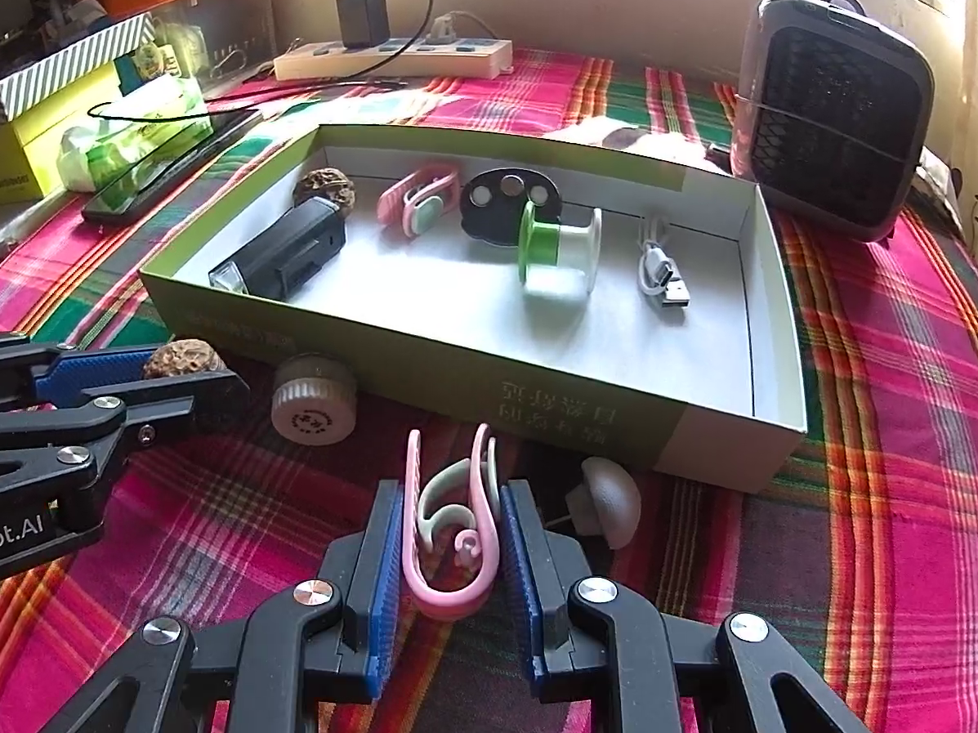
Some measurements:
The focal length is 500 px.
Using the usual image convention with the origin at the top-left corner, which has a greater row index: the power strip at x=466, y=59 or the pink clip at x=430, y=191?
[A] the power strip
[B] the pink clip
[B]
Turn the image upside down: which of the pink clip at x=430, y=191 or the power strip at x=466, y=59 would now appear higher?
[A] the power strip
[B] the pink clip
[B]
